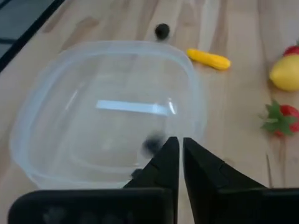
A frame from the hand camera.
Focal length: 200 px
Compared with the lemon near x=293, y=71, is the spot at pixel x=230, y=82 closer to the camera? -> Nope.
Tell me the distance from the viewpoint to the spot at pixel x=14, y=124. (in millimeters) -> Close to 257 mm.
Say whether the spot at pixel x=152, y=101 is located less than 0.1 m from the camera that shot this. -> Nope.
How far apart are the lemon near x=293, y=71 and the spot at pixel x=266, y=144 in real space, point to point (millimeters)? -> About 90 mm, straight-line.
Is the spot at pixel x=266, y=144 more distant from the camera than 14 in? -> Nope.
